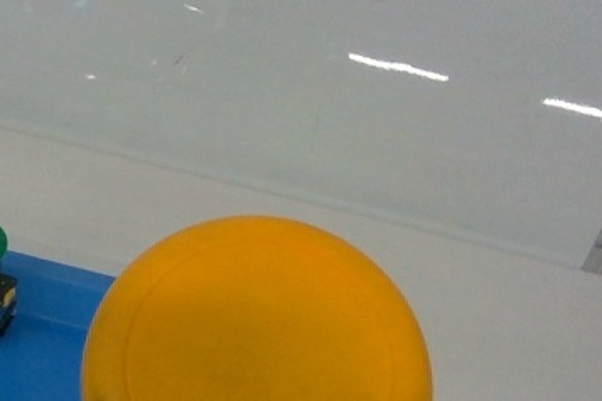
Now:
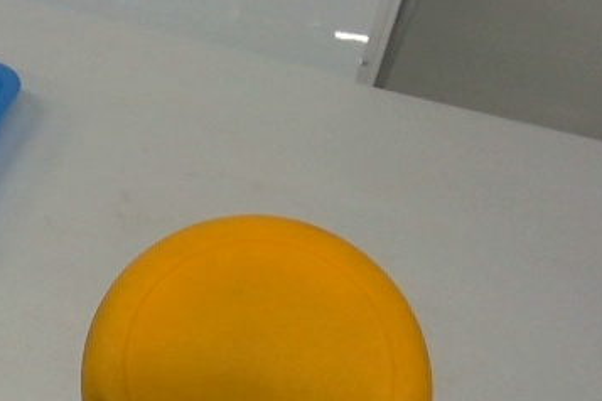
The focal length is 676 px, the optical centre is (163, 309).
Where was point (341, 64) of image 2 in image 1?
[570, 249]
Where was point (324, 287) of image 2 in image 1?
moved
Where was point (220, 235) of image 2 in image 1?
moved
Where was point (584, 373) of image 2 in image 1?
out of view
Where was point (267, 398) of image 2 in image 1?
moved
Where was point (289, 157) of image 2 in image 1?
out of view
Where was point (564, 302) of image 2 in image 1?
out of view
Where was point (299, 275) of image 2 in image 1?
moved
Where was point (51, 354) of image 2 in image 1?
out of view
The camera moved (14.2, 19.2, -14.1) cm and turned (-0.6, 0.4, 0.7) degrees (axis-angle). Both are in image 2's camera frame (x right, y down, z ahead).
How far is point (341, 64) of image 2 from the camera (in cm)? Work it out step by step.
Match in image 1: (570, 249)
Lens distortion: small
Corrected for the turn = (570, 249) rotated by (0.6, -0.4, -0.7) degrees = (563, 237)
Disparity in x = 563 − 341 = 222 px
Pixels from centre = 563 − 163 = 400 px
Depth = (focal length × move right − pixels from centre × move ahead) / disparity = (676 × 14.2 − 400 × (-14.1)) / 222 = (9599.2 − (-5640)) / 222 = 15239.2 / 222 = 68.6 cm
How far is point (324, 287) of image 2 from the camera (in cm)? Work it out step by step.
Match in image 1: it moved, so can't triangulate
Estimated depth ≈ 7.4 cm
